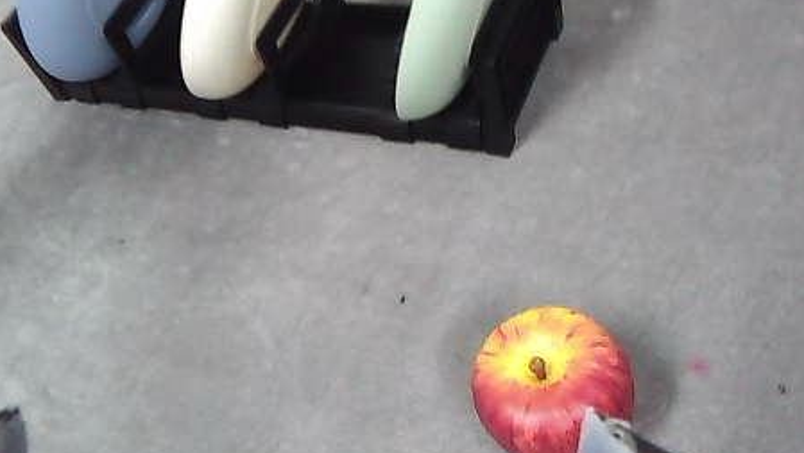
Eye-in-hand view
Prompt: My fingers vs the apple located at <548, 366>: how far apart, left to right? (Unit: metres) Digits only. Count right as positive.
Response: +0.10

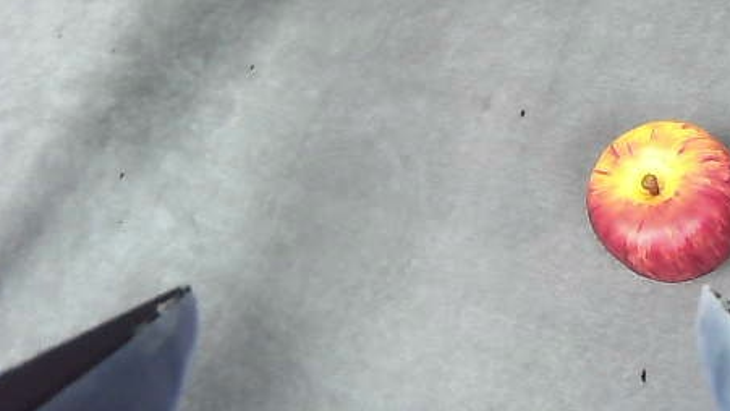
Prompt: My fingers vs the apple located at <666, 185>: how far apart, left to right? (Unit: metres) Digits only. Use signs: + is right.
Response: +0.09

